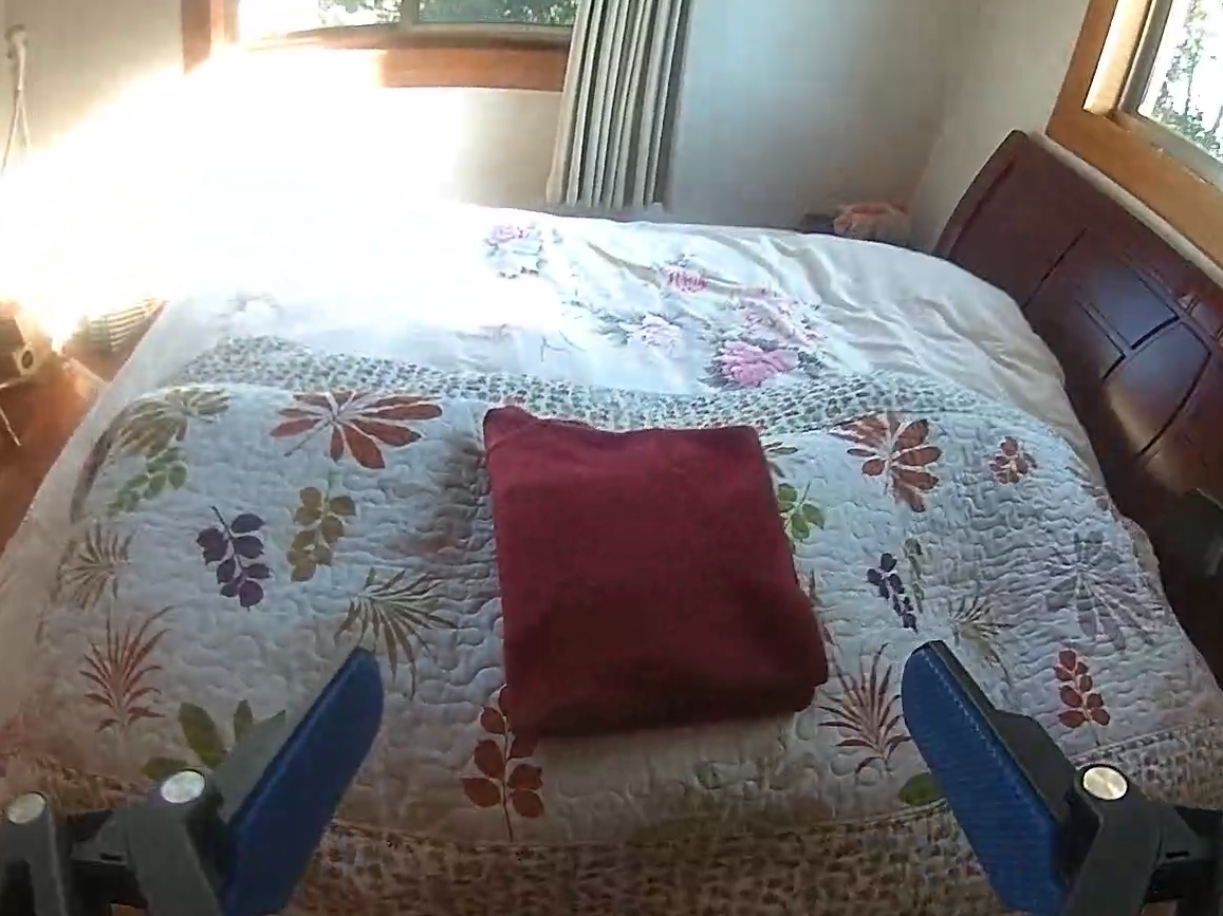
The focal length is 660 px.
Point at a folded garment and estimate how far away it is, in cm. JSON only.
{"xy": [642, 574], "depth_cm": 46.8}
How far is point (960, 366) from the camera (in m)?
1.17
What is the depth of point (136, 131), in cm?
154.6
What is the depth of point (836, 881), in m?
0.44
